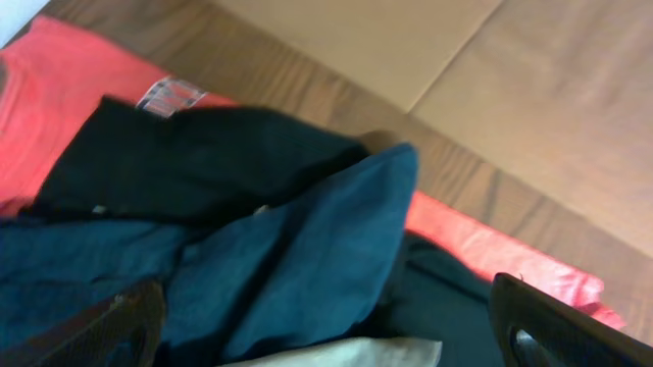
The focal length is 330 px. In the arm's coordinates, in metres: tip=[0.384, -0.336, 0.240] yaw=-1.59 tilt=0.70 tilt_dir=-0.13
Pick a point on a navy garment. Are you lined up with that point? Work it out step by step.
Navy garment: pixel (272, 279)
Where the gripper would land if it went straight down: (302, 284)
Gap right in the image ≈ -0.023 m
Gap up in the image ≈ 0.004 m
Image right, in the arm's axes = (cos(yaw), sin(yaw)) = (cos(-1.59), sin(-1.59)) = (-0.019, -1.000)
Image up, in the arm's axes = (-sin(yaw), cos(yaw)) = (1.000, -0.019)
Move = gap right × image right + gap up × image up = -0.023 × (-0.019, -1.000) + 0.004 × (1.000, -0.019) = (0.004, 0.023) m
Goal = tip + move = (0.384, -0.336) + (0.004, 0.023) = (0.388, -0.313) m
Distance to move = √(0.004² + 0.023²) = 0.023 m
Lined up (within 0.02 m)? 0.023 ≥ 0.02, so no
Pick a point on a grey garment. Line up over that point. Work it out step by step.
Grey garment: pixel (357, 352)
Where the gripper would land if it went straight down: (302, 284)
Gap right in the image ≈ 0.047 m
Gap up in the image ≈ -0.052 m
Image right, in the arm's axes = (cos(yaw), sin(yaw)) = (cos(-1.59), sin(-1.59)) = (-0.019, -1.000)
Image up, in the arm's axes = (-sin(yaw), cos(yaw)) = (1.000, -0.019)
Move = gap right × image right + gap up × image up = 0.047 × (-0.019, -1.000) + (-0.052) × (1.000, -0.019) = (-0.053, -0.046) m
Goal = tip + move = (0.384, -0.336) + (-0.053, -0.046) = (0.331, -0.382) m
Distance to move = √((-0.053)² + (-0.046)²) = 0.070 m
Lined up before the move (within 0.02 m)? 0.070 ≥ 0.02, so no
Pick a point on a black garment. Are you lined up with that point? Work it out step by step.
Black garment: pixel (194, 167)
Where the gripper would land if it went straight down: (302, 284)
Gap right in the image ≈ -0.110 m
Gap up in the image ≈ 0.111 m
Image right, in the arm's axes = (cos(yaw), sin(yaw)) = (cos(-1.59), sin(-1.59)) = (-0.019, -1.000)
Image up, in the arm's axes = (-sin(yaw), cos(yaw)) = (1.000, -0.019)
Move = gap right × image right + gap up × image up = -0.110 × (-0.019, -1.000) + 0.111 × (1.000, -0.019) = (0.113, 0.108) m
Goal = tip + move = (0.384, -0.336) + (0.113, 0.108) = (0.497, -0.228) m
Distance to move = √(0.113² + 0.108²) = 0.156 m
Lined up (within 0.02 m)? 0.156 ≥ 0.02, so no
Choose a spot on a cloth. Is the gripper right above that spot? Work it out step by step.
Cloth: pixel (66, 66)
Where the gripper would land if it went straight down: (302, 284)
Gap right in the image ≈ -0.250 m
Gap up in the image ≈ 0.213 m
Image right, in the arm's axes = (cos(yaw), sin(yaw)) = (cos(-1.59), sin(-1.59)) = (-0.019, -1.000)
Image up, in the arm's axes = (-sin(yaw), cos(yaw)) = (1.000, -0.019)
Move = gap right × image right + gap up × image up = -0.250 × (-0.019, -1.000) + 0.213 × (1.000, -0.019) = (0.218, 0.246) m
Goal = tip + move = (0.384, -0.336) + (0.218, 0.246) = (0.602, -0.090) m
Distance to move = √(0.218² + 0.246²) = 0.329 m
Lined up (within 0.02 m)? 0.329 ≥ 0.02, so no
